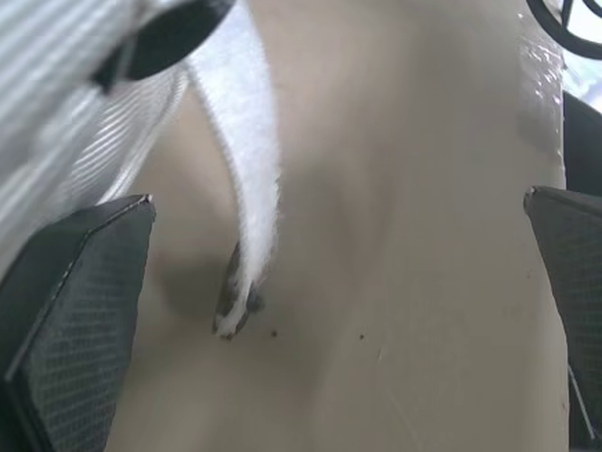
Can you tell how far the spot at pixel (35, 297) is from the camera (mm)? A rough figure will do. 63 millimetres.
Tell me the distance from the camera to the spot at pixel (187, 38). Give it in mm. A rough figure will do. 65 millimetres.
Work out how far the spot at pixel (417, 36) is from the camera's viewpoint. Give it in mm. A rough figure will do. 213 millimetres.
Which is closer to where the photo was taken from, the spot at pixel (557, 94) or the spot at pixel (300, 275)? The spot at pixel (300, 275).
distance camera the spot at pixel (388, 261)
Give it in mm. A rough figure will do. 142 millimetres.
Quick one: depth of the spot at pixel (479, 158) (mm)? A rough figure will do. 190 millimetres.
